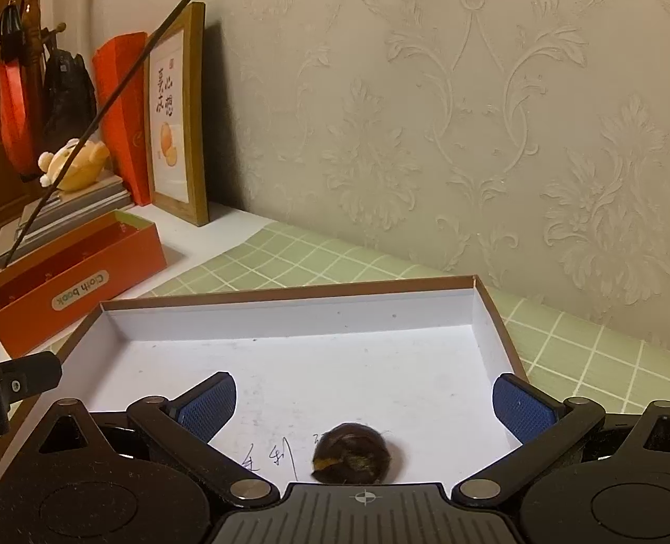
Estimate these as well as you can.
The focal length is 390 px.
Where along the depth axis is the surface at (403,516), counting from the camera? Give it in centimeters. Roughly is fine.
approximately 5cm
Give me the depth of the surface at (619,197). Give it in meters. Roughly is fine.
approximately 0.24m
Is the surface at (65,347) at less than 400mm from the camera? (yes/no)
yes
